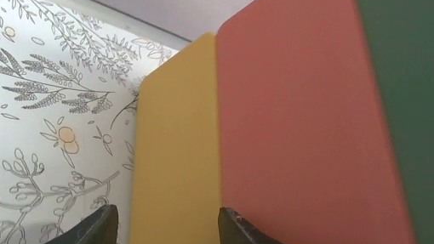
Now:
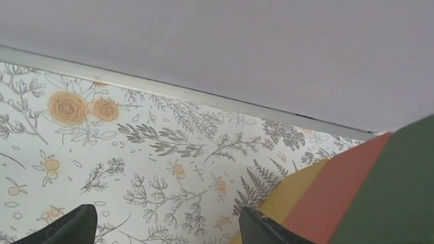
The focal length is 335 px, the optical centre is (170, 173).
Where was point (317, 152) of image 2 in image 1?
hidden
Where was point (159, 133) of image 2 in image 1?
[24, 63]
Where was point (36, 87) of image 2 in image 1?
out of view
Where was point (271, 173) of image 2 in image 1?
hidden
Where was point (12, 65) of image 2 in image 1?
out of view
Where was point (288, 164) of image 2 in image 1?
hidden
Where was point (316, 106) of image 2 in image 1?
hidden
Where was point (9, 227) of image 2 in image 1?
out of view
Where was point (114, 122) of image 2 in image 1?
out of view
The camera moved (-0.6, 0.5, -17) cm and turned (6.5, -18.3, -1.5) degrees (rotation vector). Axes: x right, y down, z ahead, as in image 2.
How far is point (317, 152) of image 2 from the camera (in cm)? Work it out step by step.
In image 1: hidden, so can't triangulate
Estimated depth ≈ 50.8 cm
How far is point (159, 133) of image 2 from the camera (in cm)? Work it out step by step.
In image 1: (24, 63)
Lens distortion: small
Without the rotation = (24, 63) rotated by (-6.5, 18.3, 1.5) degrees = (144, 109)
Shift in y = 109 − 133 = -24 px
Pixels from centre = 109 − 173 = -64 px
Depth = (focal length × move down − pixels from centre × move ahead) ÷ shift = (335 × 0.5 − (-64) × (-17)) ÷ (-24) = (167.5 − 1088) ÷ (-24) = -920.5 ÷ (-24) = 38.4 cm
